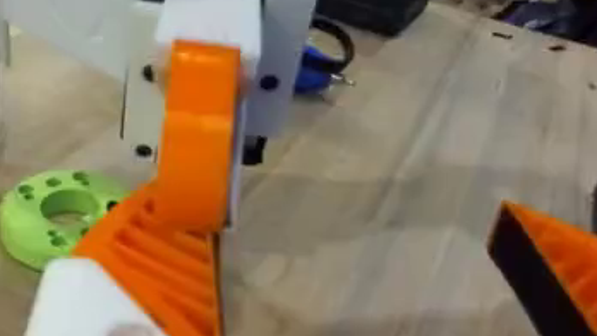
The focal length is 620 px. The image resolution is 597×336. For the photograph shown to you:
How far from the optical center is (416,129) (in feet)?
2.04

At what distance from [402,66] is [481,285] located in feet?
1.17

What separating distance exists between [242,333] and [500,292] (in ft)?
0.62

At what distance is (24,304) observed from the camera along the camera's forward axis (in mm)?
342

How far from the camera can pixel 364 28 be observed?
0.82 meters

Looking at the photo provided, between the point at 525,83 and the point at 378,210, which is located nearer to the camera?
the point at 378,210

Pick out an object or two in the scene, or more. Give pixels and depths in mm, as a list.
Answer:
- ribbed wedge (165, 273): 152 mm
- holder (24, 230): 363 mm
- green holed disc (62, 210): 405 mm

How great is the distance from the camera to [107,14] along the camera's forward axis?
0.26 metres

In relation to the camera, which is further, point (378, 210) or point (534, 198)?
point (534, 198)

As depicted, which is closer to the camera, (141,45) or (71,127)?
(141,45)

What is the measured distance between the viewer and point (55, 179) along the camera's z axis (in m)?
0.41

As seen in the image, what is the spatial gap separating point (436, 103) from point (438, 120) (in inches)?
1.55

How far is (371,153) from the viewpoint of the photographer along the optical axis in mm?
566

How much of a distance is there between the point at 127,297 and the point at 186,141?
0.04 metres

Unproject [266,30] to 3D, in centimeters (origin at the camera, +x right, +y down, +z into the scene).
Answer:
(-1.2, -5.0, 23.1)

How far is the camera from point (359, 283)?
0.42 metres

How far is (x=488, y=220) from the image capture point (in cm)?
51.6

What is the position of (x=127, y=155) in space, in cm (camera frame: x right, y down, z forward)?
(-13.6, -1.0, 48.7)
